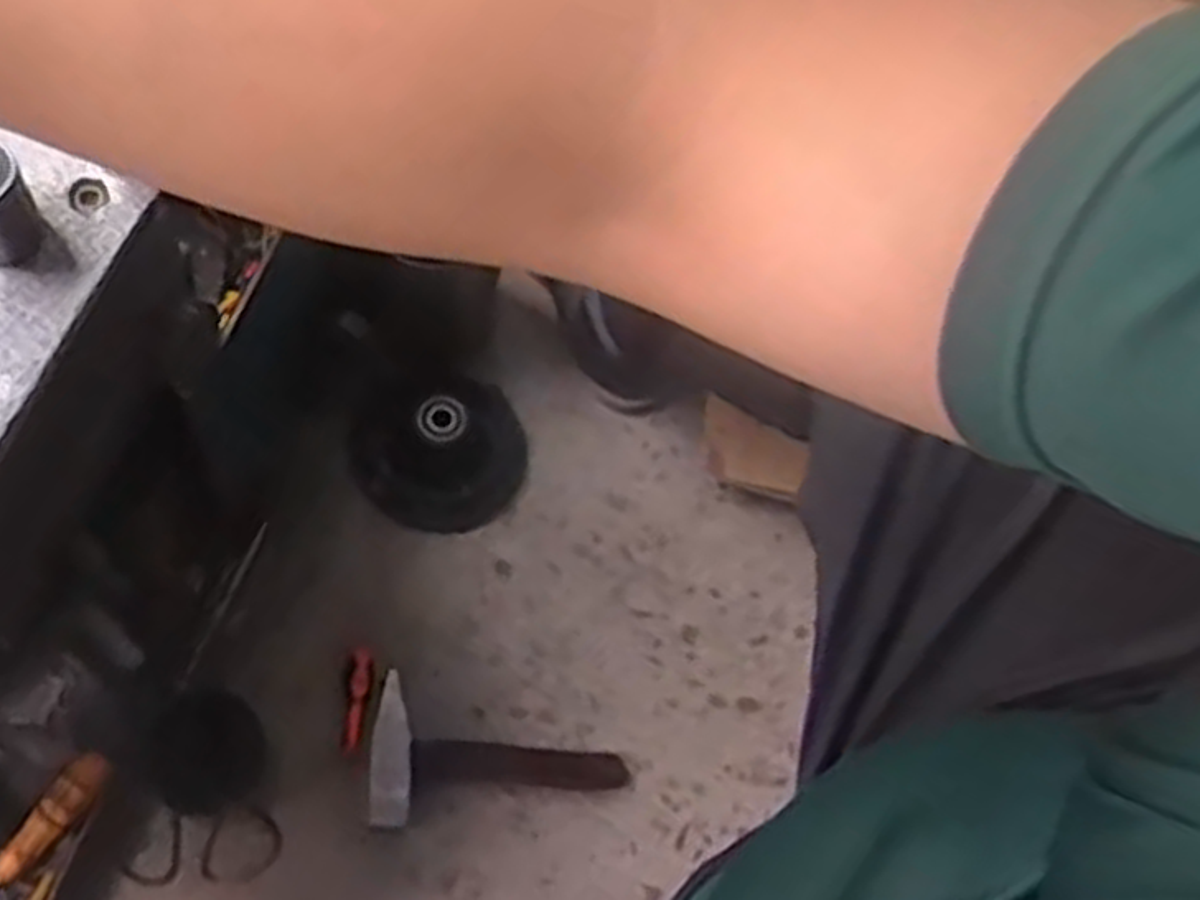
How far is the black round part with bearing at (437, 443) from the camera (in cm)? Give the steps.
Edge pixels: (347, 453), (528, 453)
Real size ≈ 15.1 cm
Size in pixels = 528 − 347 = 181 px
Focal length ≈ 1180 px
Distance from the camera = focal length × real size ÷ size in pixels = 1180 × 15.1 ÷ 181 = 98.4 cm
